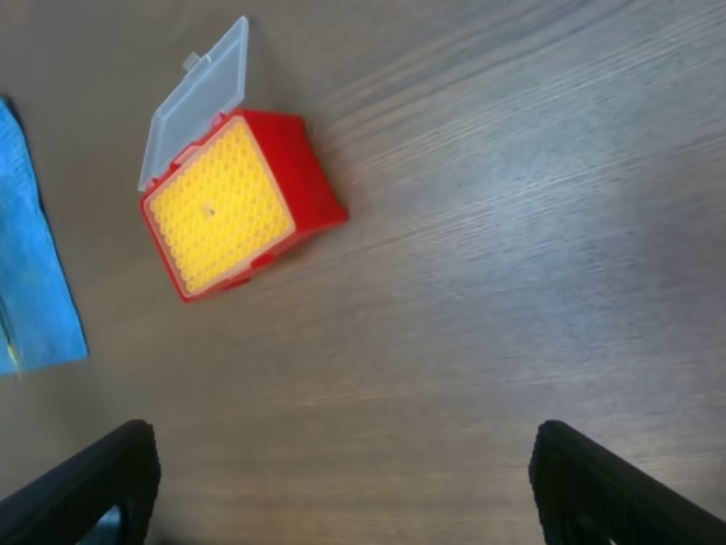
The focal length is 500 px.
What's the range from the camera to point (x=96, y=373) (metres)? About 0.539 metres
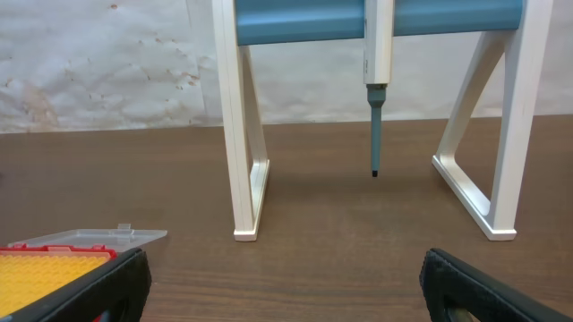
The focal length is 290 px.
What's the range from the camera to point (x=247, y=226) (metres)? About 0.339 metres
